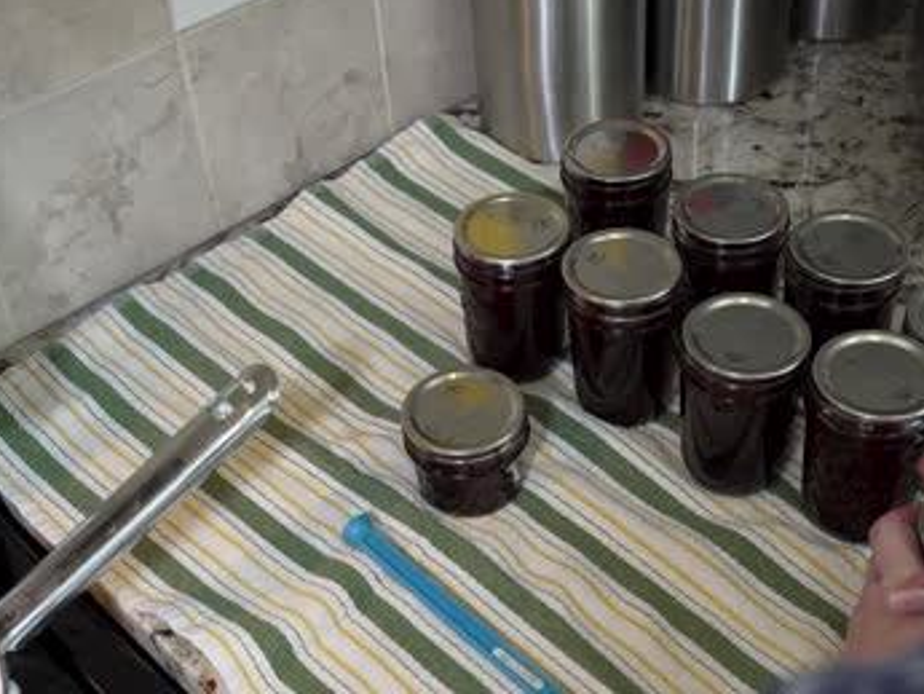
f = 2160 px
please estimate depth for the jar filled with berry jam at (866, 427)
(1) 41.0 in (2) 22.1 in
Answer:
(1)
